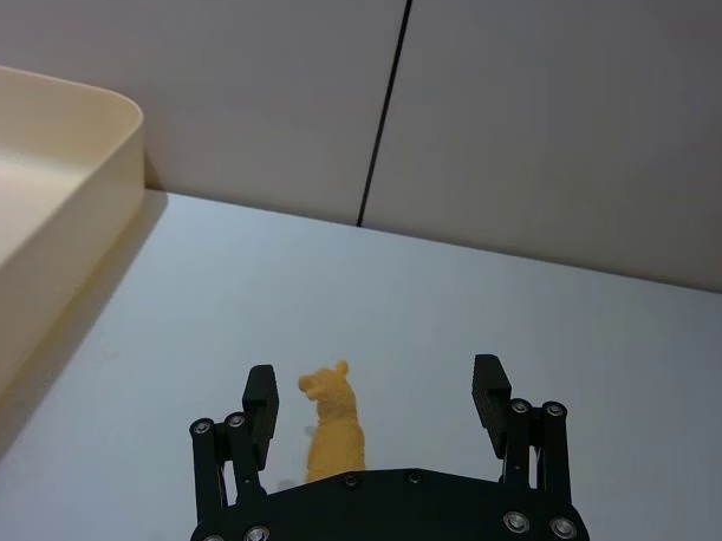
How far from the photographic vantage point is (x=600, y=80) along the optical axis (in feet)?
1.11

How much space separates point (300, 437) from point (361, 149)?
0.774ft

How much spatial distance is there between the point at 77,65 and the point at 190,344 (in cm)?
23.5

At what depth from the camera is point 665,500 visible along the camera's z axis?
27.6 centimetres

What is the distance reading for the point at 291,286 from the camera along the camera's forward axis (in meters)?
0.36

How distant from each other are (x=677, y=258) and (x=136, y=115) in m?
0.50

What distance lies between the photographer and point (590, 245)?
0.44m

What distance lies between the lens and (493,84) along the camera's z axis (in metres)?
0.35

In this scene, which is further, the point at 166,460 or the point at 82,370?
the point at 82,370

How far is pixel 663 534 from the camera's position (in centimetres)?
25.8

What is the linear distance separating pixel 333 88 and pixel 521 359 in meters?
0.25

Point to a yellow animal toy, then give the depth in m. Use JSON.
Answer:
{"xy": [332, 435], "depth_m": 0.205}

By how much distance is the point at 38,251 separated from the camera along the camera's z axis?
235mm

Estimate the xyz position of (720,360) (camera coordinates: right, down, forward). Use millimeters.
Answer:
(309, 78, 394)

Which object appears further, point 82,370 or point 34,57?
point 34,57

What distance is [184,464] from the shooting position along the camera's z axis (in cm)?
23.7

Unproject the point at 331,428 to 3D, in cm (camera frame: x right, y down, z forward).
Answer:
(-1.3, 7.1, 20.8)
